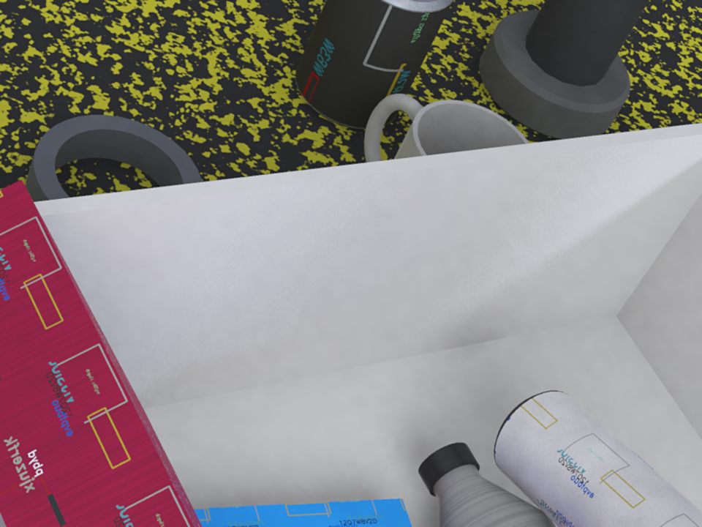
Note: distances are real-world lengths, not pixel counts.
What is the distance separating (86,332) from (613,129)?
2.203 feet

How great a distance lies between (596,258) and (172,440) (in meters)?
0.281

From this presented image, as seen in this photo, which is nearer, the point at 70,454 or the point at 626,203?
the point at 70,454

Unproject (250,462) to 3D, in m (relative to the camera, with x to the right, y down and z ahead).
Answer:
(-0.053, 0.105, 0.890)

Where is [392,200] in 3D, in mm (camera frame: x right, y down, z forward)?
(21, -32, 844)

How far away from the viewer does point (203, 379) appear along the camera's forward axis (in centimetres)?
89.4

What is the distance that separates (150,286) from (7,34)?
0.318 metres

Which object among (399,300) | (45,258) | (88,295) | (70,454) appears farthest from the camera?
(399,300)

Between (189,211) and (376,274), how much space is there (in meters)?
0.152

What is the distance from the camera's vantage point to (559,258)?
0.974 meters

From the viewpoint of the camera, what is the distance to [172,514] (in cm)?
57.2

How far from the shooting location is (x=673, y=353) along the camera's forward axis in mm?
1031

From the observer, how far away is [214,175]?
1034 millimetres

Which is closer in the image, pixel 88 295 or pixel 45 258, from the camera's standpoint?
pixel 45 258

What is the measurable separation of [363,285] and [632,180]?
168 mm

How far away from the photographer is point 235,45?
44.34 inches

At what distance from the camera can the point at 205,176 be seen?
1031mm

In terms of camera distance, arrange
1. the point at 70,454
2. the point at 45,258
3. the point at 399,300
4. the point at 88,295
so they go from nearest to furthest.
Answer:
the point at 70,454 → the point at 45,258 → the point at 88,295 → the point at 399,300

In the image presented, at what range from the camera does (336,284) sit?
882mm

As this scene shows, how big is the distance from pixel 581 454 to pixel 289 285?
0.559 ft

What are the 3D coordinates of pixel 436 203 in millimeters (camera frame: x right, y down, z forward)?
(44, -31, 866)

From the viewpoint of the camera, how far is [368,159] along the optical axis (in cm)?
104.9
